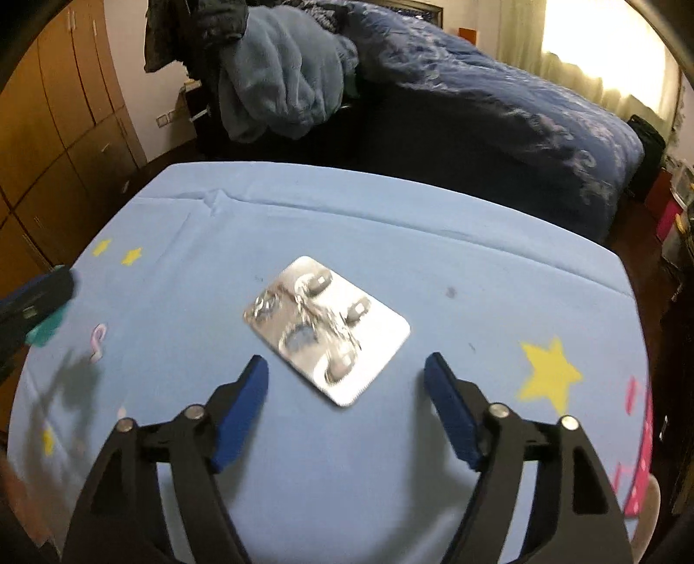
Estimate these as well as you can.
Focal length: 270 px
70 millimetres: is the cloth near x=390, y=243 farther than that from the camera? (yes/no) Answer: Yes
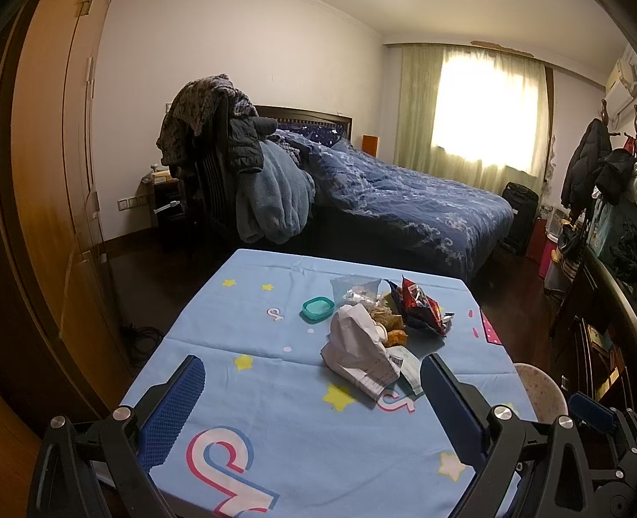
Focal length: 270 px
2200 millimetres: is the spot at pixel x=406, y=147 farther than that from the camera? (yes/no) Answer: Yes
